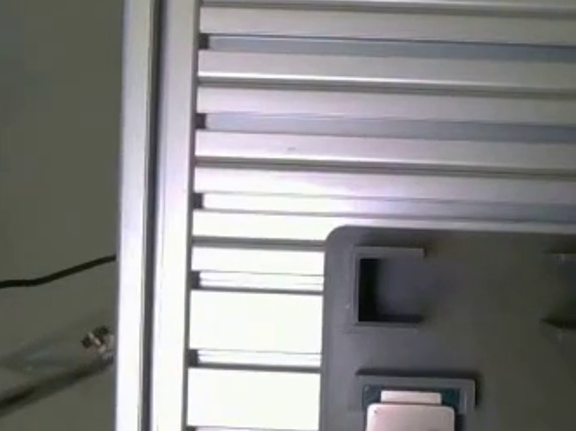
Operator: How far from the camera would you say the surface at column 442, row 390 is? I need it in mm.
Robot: About 317 millimeters from the camera.
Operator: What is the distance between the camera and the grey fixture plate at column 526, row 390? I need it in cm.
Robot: 31.9 centimeters or so.
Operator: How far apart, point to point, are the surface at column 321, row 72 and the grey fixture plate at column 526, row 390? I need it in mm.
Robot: approx 187 millimeters
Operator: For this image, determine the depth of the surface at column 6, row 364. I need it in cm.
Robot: Roughly 126.5 centimeters from the viewpoint.
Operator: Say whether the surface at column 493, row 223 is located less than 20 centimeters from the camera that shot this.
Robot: no
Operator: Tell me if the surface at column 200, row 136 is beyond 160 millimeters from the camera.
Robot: yes
